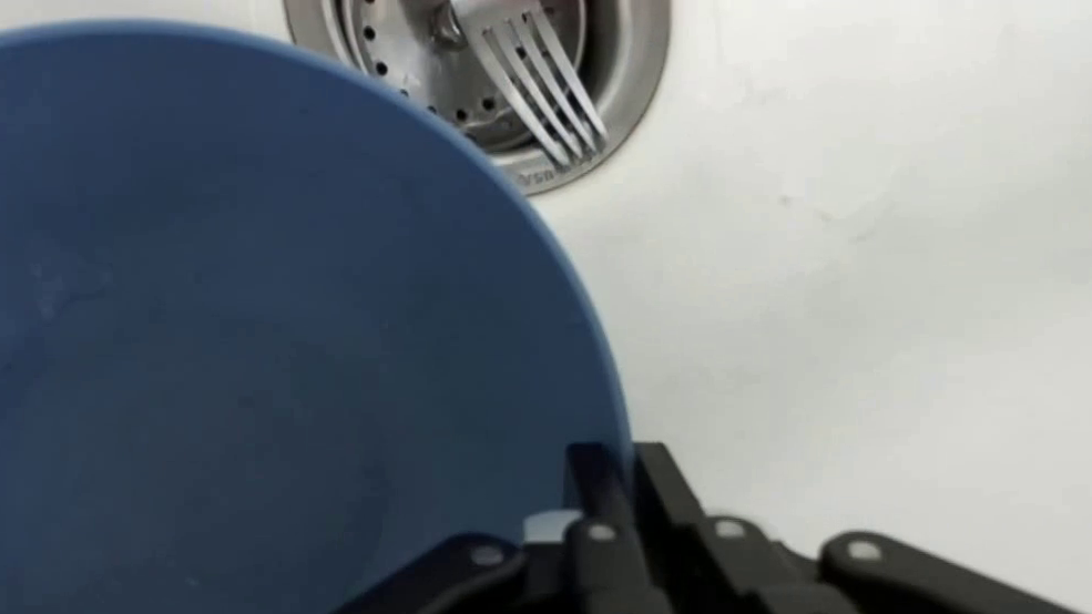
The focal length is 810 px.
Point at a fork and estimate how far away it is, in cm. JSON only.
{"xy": [519, 62], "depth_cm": 23.7}
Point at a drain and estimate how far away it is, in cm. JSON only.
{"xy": [391, 37], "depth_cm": 22.9}
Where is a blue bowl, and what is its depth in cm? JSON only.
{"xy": [184, 356], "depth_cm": 20.2}
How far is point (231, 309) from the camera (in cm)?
20.2
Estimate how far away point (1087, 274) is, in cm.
27.1
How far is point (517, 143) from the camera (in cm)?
23.7
